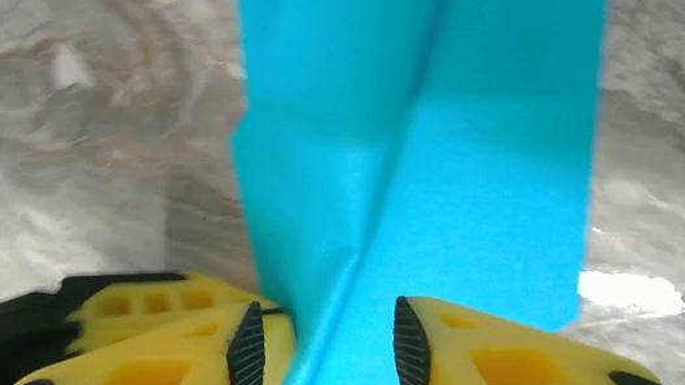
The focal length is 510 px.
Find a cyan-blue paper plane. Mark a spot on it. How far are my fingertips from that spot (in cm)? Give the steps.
Where the fingertips would meet: at (329, 321), depth ≈ 9.3 cm
Cyan-blue paper plane: at (413, 141), depth ≈ 13.4 cm
Ahead = object depth - fingertip depth = 13.4 - 9.3 = 4.1 cm
Right of the fingertips ≈ 2.3 cm
Down from the fingertips ≈ -3.2 cm
Distance = √(ahead² + right² + down²) = √(4.1² + 2.3² + (-3.2)²) = 5.7 cm
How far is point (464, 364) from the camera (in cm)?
6.7
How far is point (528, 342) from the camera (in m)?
0.071
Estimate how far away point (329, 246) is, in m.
0.151
